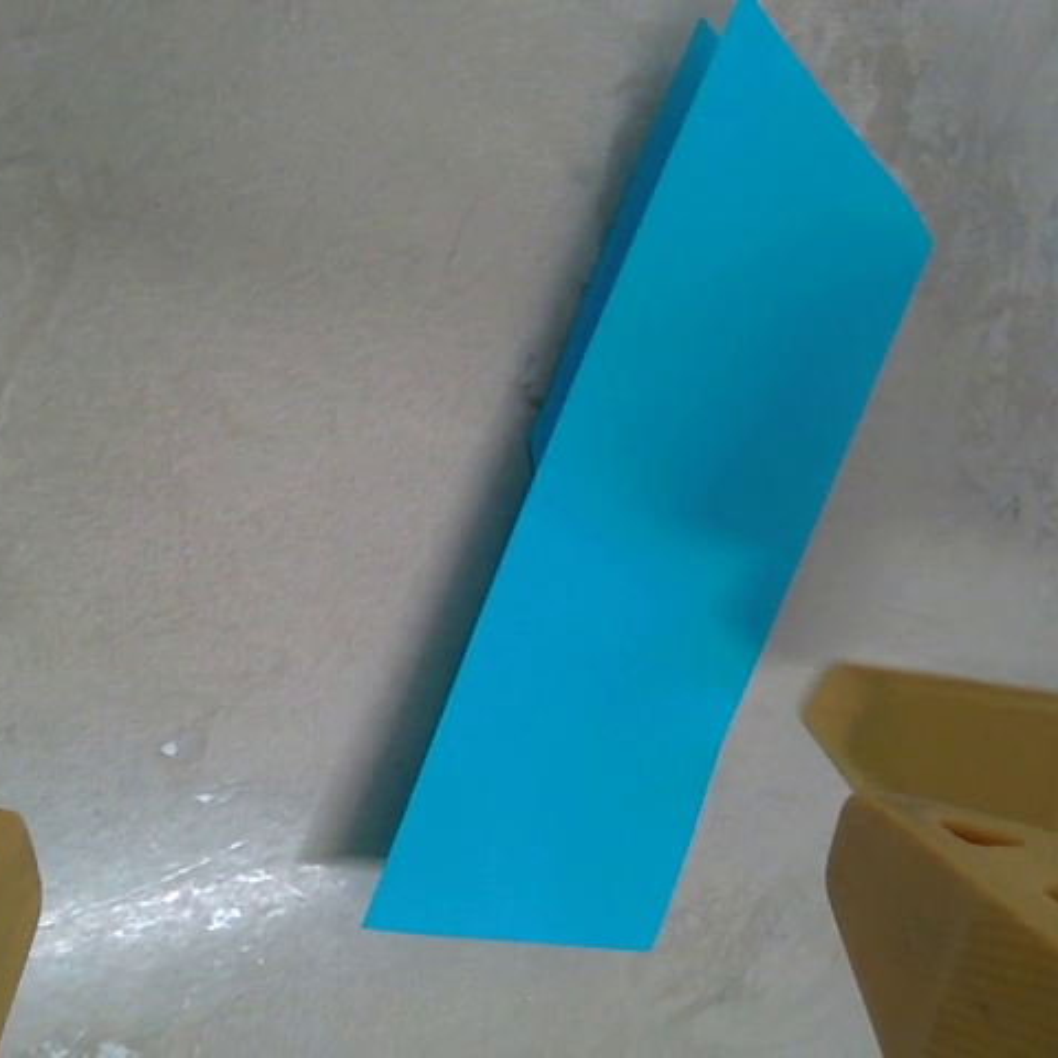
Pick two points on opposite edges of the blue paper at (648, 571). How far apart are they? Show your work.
Physical size ≈ 20.4 cm
Endpoints: (503, 936), (832, 111)
Size in pixels = √((832 - 503)² + (936 - 111)²) = 888 px
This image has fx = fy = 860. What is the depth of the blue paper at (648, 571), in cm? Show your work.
Depth = focal length · physical size / size in pixels = 860 · 20.4 / 888 = 19.8 cm
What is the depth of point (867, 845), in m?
0.087
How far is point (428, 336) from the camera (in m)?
0.157
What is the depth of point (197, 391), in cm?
13.4
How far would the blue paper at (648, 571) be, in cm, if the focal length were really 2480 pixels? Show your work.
Depth = focal length · physical size / size in pixels = 2480 · 20.4 / 888 = 57.0 cm
